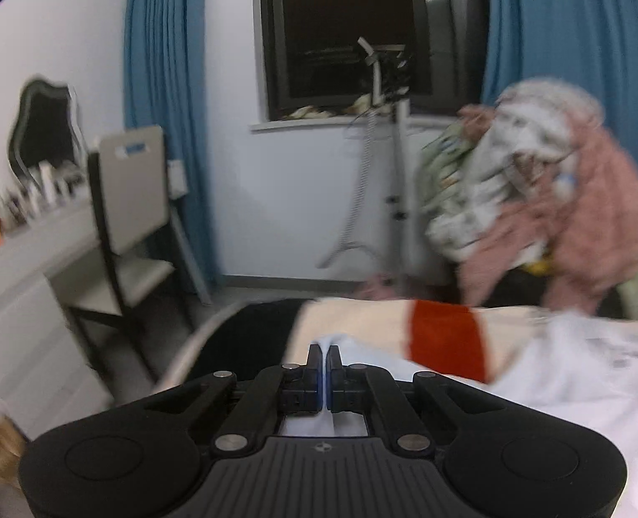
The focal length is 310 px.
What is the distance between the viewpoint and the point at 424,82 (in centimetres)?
122.0

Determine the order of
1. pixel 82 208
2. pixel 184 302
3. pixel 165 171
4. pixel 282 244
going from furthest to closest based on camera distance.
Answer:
pixel 282 244 → pixel 184 302 → pixel 165 171 → pixel 82 208

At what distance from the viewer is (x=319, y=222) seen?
145.6 centimetres

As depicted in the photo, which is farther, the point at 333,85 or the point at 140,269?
the point at 333,85

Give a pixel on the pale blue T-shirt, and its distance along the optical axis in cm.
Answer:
[549, 374], 18.9 cm

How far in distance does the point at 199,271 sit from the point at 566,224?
1.614 meters

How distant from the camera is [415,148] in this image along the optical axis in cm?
115.6

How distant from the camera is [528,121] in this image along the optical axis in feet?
2.249

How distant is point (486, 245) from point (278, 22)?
136.1cm

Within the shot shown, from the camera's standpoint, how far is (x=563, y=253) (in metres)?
0.629

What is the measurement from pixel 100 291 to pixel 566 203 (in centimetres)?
150.1

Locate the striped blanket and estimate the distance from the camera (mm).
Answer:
(445, 336), 249 mm

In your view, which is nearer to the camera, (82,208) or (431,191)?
(82,208)

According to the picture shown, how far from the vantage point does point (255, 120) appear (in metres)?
1.344

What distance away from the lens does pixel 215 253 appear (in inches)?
64.52

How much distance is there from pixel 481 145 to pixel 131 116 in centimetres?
159.6

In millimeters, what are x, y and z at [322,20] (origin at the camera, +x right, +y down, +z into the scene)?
(13, -1138, 1167)

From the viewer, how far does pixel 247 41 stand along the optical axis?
1186mm

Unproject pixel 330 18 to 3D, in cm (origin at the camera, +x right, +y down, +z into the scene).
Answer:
(5.0, -114.6, 115.6)
